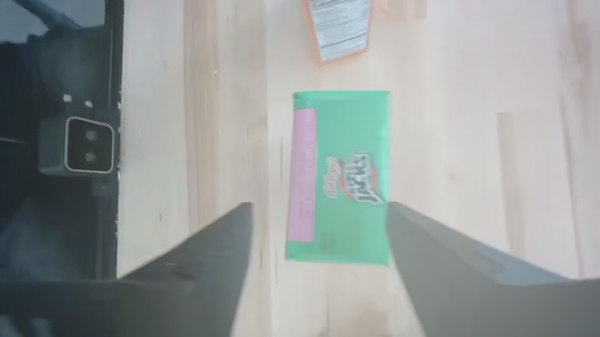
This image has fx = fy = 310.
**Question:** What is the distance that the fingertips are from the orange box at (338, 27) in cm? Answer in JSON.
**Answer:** {"answer_cm": 14.4}

